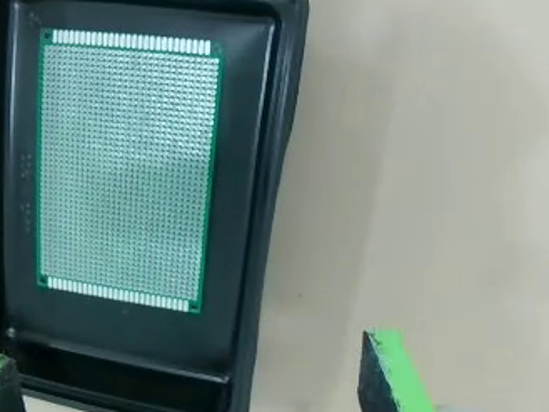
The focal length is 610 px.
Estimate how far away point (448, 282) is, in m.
0.247
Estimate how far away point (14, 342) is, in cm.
28.2
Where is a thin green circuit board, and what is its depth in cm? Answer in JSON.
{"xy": [127, 102], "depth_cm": 24.8}
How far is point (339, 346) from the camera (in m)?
0.263
